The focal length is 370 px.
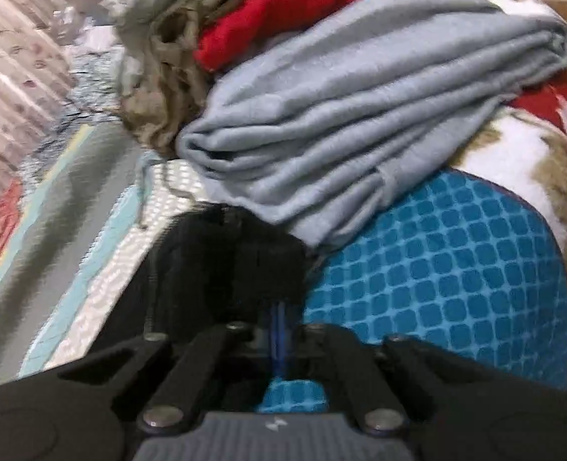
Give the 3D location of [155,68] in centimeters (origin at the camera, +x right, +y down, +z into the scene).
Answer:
(-11.9, -15.1, 31.4)

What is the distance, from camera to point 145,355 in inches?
2.97

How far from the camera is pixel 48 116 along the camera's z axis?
1.005 m

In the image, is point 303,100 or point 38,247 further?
point 38,247

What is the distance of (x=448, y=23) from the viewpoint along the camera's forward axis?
9.03 inches

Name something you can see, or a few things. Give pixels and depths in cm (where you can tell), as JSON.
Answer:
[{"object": "pants", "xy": [231, 265]}, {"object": "folded grey garment", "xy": [357, 109], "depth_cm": 22.0}]

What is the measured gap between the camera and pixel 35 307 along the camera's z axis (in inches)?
20.09

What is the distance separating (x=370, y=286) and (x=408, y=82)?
131 mm

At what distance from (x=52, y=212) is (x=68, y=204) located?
0.102 ft

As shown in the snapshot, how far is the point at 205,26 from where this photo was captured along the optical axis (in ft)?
0.953

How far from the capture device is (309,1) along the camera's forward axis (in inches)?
12.16

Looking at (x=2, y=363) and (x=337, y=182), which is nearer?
(x=337, y=182)

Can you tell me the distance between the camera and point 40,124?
3.294 ft

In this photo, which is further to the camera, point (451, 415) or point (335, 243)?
point (335, 243)

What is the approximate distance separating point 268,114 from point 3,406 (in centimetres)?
20.3

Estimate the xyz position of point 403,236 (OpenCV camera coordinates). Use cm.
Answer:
(7.1, 0.4, 21.5)

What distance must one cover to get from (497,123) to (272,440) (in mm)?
247

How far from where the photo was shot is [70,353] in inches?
12.60
